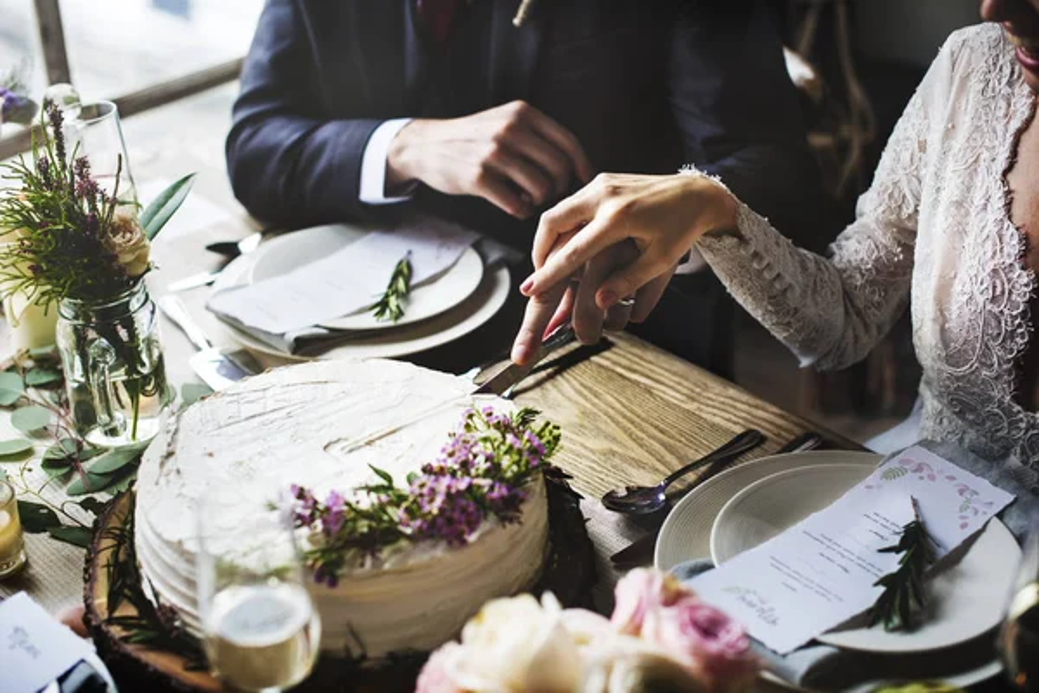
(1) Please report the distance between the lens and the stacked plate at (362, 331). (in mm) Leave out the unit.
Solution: 1411
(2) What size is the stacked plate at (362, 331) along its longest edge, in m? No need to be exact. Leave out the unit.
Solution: 0.24
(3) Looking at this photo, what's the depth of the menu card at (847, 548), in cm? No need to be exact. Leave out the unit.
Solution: 111
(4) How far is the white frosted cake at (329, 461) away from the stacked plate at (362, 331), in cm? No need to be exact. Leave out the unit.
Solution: 31
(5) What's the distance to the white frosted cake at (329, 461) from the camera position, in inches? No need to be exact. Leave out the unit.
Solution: 44
